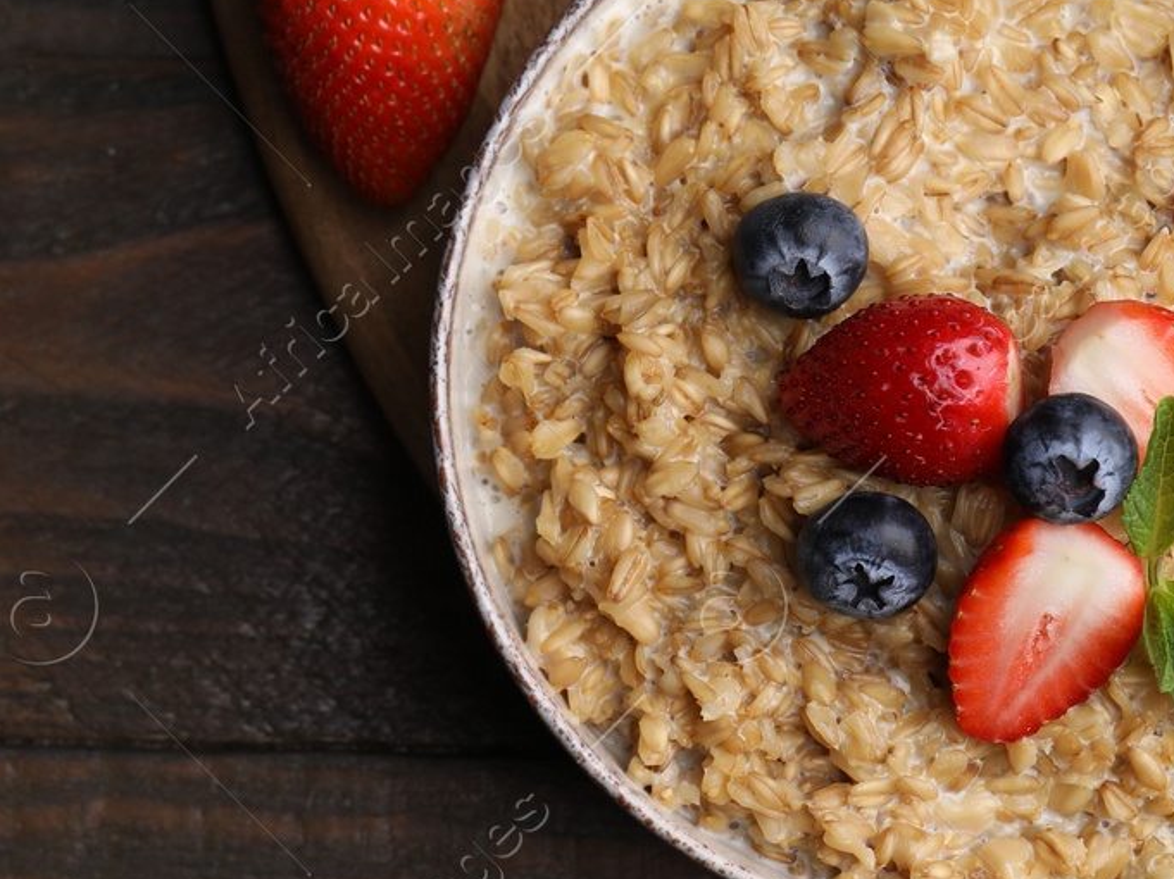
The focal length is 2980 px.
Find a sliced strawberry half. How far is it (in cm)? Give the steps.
Position in the image: (909, 390)
Endpoints: (778, 397), (1014, 383)
Size in pixels = sqrt((1014 - 778)^2 + (397 - 383)^2) = 236 px
True size ≈ 3.2 cm
Depth = focal length * true size / size in pixels = 2980 * 3.2 / 236 = 40.4 cm
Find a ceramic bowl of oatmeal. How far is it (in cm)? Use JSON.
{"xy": [1023, 197], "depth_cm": 41.9}
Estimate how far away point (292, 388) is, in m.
0.489
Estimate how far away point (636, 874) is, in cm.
48.9
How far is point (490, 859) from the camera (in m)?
0.489
